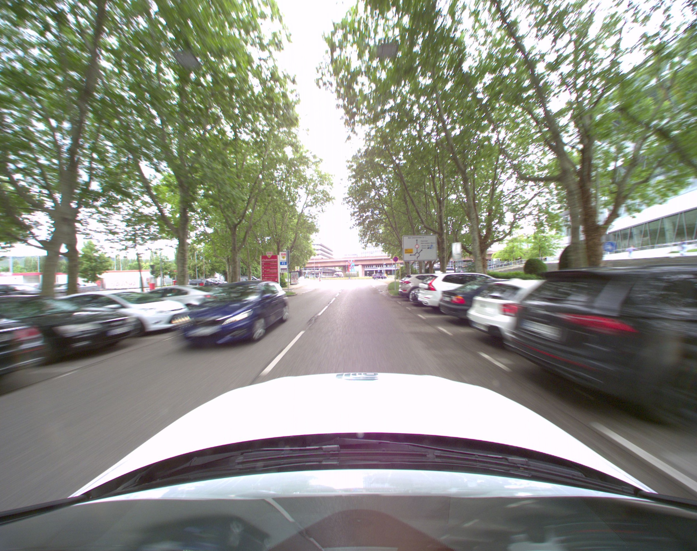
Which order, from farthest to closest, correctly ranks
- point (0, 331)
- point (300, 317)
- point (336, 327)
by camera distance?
point (300, 317), point (336, 327), point (0, 331)

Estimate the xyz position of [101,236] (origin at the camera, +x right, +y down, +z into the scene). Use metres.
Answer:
(-20.86, -3.08, 21.59)

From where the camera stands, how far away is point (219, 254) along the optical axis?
45.1 meters

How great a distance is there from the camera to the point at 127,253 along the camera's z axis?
78.9 ft

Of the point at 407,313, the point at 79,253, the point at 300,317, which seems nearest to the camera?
the point at 300,317

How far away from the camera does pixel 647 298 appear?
2.80 metres

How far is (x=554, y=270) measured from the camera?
3.68 m

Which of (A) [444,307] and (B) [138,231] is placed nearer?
(A) [444,307]

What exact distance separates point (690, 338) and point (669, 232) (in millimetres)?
104478

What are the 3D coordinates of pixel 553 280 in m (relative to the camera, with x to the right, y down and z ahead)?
(2.78, 0.09, 3.62)

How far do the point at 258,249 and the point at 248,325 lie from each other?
4362 centimetres

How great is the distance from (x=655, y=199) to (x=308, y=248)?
5530cm

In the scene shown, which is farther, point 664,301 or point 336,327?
point 336,327

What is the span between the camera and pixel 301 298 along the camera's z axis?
19104mm

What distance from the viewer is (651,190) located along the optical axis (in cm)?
1975

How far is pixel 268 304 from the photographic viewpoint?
286 inches

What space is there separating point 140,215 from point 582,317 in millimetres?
26354

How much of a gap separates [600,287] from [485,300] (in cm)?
275

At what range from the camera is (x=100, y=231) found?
69.7ft

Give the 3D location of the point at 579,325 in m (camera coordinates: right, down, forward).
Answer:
(2.50, 0.56, 2.89)

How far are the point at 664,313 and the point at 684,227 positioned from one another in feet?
368

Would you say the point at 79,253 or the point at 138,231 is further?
the point at 79,253

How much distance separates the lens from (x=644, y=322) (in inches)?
104
